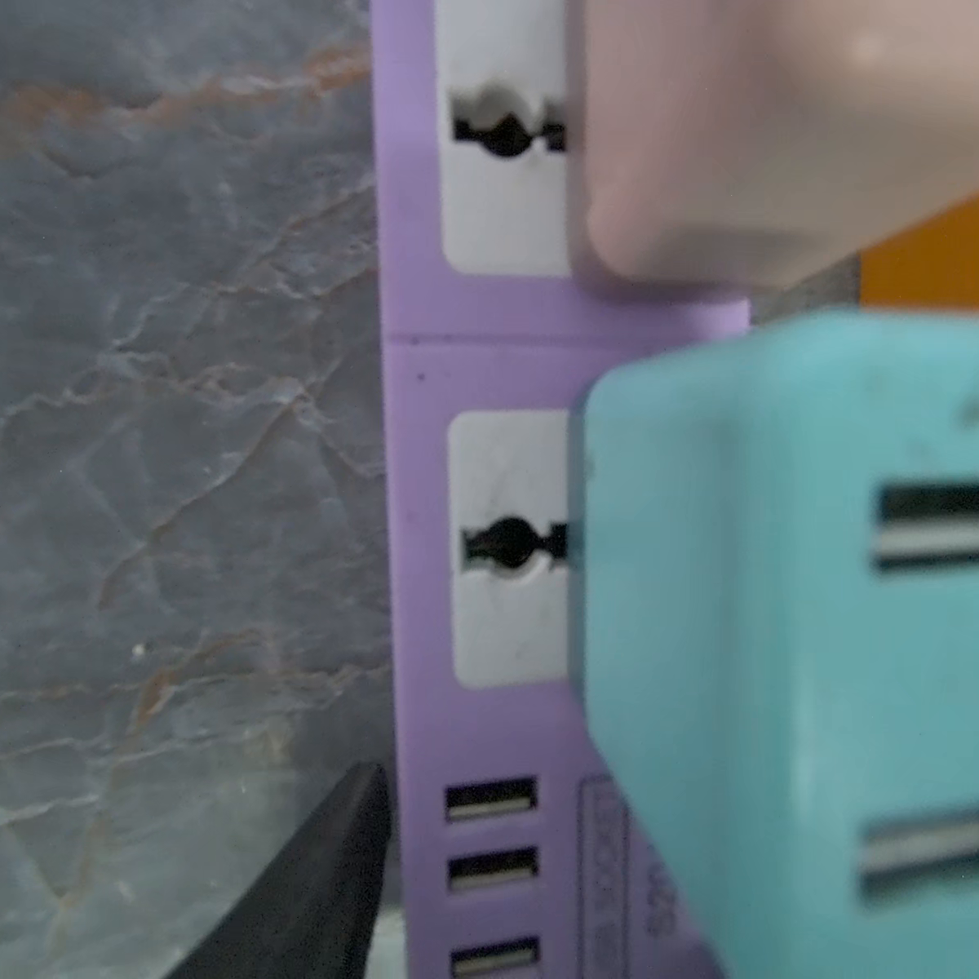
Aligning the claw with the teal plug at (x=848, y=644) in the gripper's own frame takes 1.7 cm to the right and 6.7 cm up.
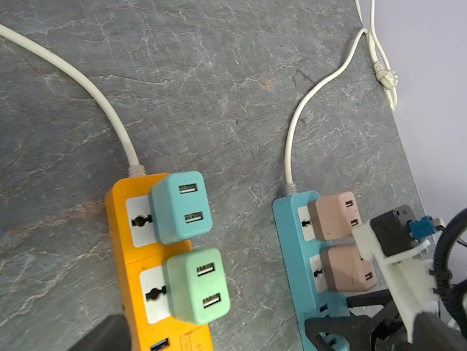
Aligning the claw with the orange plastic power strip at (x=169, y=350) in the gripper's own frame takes 6.5 cm to the left and 10.8 cm down.
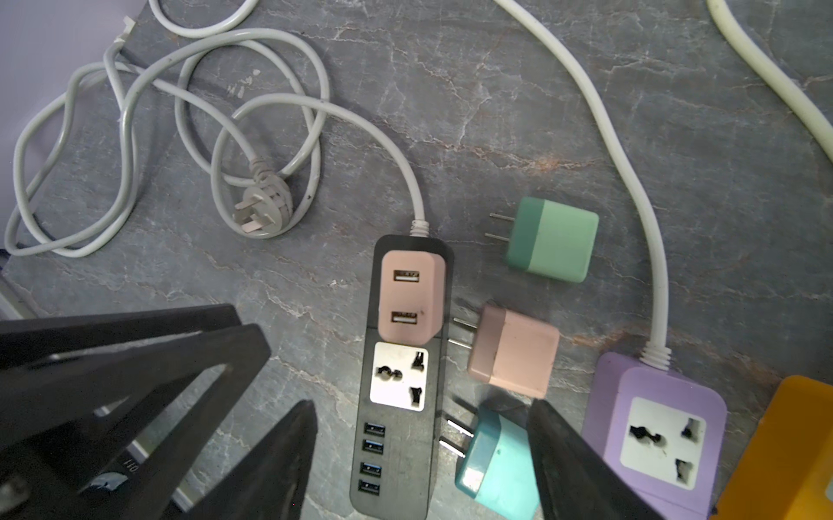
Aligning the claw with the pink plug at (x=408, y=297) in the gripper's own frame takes 0.4 cm to the left and 0.8 cm up.
